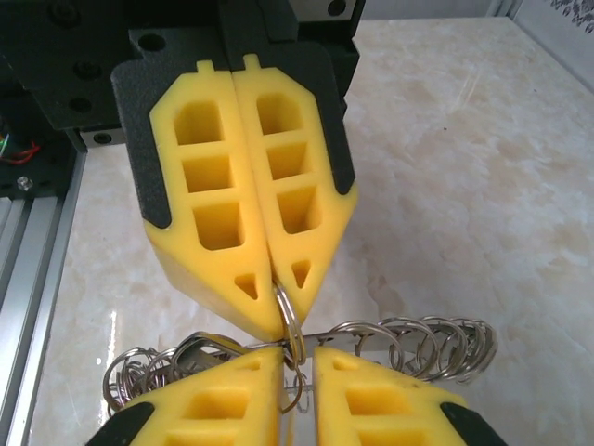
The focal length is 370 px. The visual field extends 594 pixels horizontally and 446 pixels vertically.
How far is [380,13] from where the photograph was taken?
688 mm

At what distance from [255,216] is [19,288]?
1.058 feet

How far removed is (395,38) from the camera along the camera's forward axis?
606mm

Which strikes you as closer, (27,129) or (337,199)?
(337,199)

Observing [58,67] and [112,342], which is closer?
[58,67]

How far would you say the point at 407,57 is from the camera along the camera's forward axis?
57.3 centimetres

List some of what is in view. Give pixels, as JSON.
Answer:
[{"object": "small silver metal split ring", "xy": [289, 321]}]

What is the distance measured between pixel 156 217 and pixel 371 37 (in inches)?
24.80

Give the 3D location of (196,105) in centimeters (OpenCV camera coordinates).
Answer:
(-2.3, -2.8, 8.3)

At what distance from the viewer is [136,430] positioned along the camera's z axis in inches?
2.28

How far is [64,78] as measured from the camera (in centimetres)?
9.7

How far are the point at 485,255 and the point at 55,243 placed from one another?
41.1 centimetres

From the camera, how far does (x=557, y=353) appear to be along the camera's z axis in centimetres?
30.2

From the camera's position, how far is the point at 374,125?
0.465m

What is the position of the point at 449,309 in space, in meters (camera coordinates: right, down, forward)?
(0.134, 0.073, 0.319)

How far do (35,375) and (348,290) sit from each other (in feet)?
0.825

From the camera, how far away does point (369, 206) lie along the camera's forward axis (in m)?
0.384
